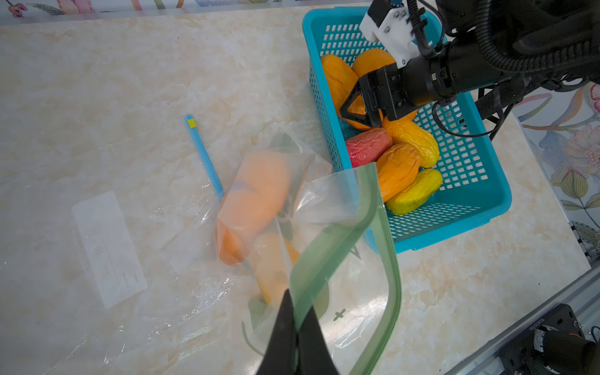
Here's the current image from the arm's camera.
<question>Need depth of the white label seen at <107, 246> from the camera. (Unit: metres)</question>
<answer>The white label seen at <107, 246> sits about 0.283 m away.</answer>
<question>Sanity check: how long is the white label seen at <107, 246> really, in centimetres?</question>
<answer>It's about 13.6 cm long.</answer>
